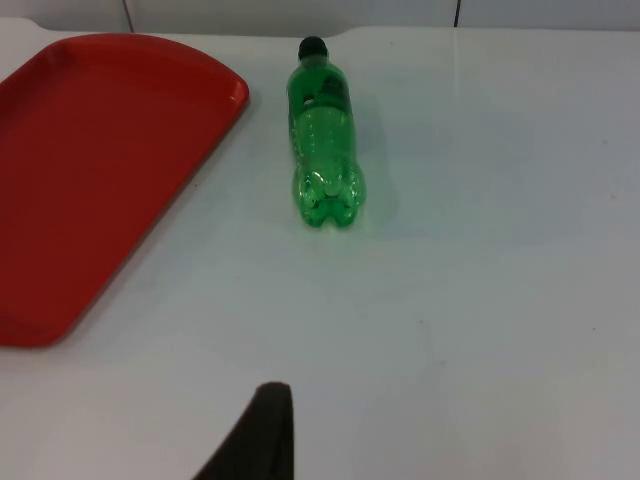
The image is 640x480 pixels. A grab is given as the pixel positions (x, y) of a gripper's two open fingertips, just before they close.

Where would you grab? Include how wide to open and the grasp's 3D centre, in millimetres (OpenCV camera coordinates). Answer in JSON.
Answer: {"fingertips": [[280, 120], [360, 114]], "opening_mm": 74, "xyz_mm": [2, -129, 562]}

